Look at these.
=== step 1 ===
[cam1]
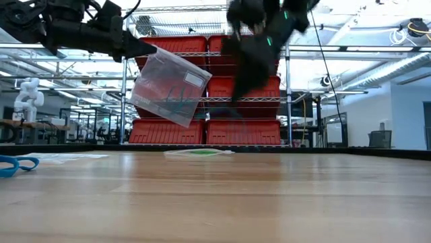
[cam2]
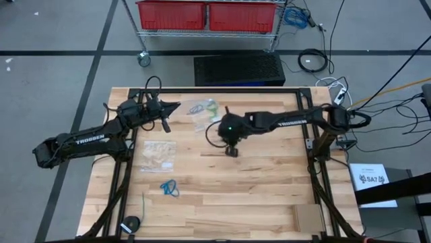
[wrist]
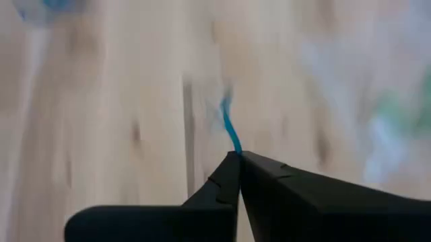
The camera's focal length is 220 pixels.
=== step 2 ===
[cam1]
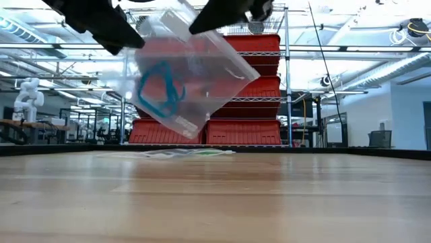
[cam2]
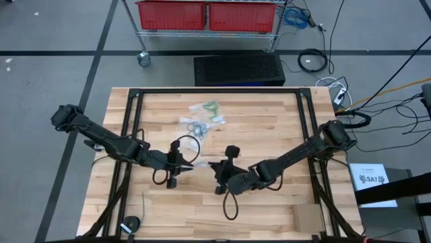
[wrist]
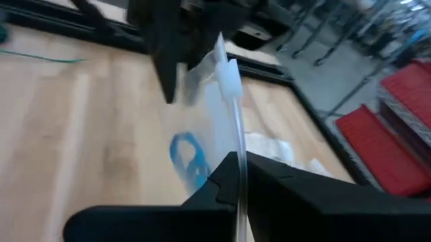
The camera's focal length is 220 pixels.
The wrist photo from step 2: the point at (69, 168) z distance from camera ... 247 millimetres
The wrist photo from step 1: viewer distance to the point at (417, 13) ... 251 millimetres
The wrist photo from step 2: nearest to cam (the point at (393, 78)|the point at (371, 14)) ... The point at (393, 78)
